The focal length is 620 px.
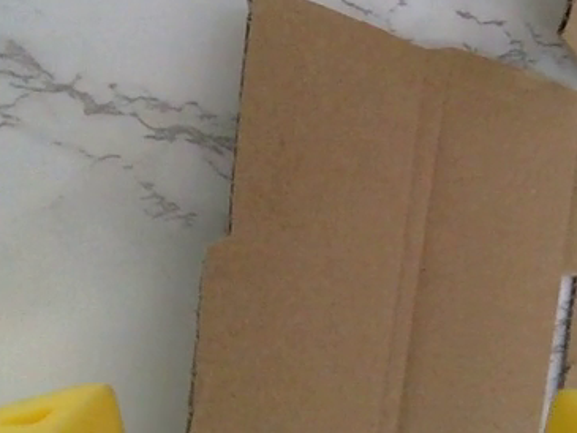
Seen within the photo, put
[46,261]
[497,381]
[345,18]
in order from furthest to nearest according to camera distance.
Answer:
[497,381]
[345,18]
[46,261]

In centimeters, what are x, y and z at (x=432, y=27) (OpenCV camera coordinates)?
(3.4, -4.5, 14.5)

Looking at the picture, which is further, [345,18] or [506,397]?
[506,397]

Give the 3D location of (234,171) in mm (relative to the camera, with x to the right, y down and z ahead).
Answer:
(-11, -9, 125)

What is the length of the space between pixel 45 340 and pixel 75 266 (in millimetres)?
14

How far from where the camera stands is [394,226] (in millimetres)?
142

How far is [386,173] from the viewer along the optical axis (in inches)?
5.55

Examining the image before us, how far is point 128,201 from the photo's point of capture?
117 mm

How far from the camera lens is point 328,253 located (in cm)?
13.5

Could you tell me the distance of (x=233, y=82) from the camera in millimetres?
125

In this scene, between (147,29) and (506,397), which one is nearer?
(147,29)

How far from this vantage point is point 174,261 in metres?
0.121

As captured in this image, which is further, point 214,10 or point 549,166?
point 549,166

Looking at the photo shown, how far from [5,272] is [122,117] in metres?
0.034

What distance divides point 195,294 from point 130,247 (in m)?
0.016

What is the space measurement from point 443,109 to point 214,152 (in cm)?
5.9

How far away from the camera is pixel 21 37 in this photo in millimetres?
108

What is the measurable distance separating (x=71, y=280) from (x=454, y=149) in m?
0.092

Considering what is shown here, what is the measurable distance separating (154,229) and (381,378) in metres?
0.064

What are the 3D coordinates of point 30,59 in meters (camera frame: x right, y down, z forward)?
(-0.044, -0.027, 0.109)

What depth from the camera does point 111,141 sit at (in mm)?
115

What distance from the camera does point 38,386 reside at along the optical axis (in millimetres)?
111

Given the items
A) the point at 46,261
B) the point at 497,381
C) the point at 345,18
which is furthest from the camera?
the point at 497,381
